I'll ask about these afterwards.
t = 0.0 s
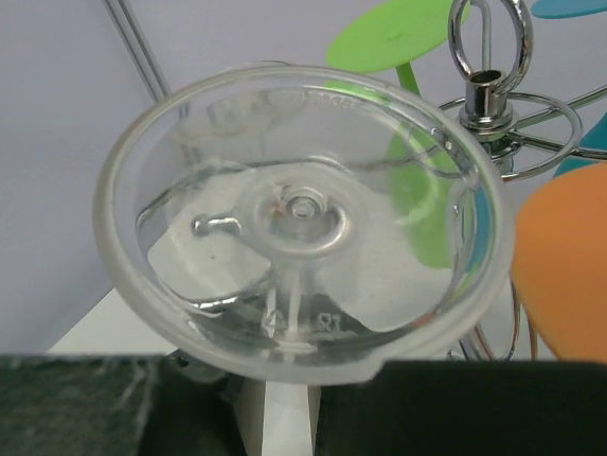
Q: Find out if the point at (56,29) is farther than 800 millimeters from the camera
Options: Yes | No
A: No
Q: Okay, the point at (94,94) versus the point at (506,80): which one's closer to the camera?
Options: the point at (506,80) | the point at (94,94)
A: the point at (506,80)
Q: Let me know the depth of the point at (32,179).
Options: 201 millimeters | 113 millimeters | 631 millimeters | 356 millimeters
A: 631 millimeters
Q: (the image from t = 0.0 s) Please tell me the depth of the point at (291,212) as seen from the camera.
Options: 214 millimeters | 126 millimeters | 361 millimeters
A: 126 millimeters
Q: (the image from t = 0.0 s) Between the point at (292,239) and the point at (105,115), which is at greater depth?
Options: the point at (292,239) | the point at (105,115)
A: the point at (105,115)
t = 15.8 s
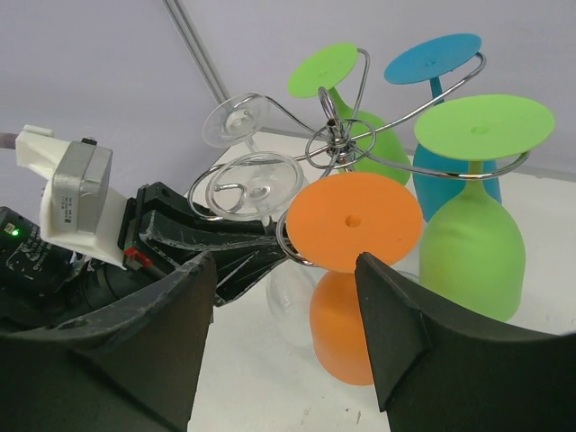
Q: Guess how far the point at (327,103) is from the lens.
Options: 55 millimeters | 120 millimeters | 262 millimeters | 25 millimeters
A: 262 millimeters
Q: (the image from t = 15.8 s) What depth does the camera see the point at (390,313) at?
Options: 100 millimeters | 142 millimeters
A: 100 millimeters
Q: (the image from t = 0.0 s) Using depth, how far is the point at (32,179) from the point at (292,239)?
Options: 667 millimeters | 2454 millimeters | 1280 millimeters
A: 667 millimeters
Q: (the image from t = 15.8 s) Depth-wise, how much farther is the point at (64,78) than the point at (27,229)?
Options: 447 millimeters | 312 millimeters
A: 447 millimeters
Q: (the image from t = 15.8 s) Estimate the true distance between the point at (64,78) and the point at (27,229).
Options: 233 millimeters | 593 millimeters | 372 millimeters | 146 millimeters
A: 593 millimeters
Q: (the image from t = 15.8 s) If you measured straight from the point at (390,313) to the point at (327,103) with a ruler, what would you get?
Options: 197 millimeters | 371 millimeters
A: 197 millimeters
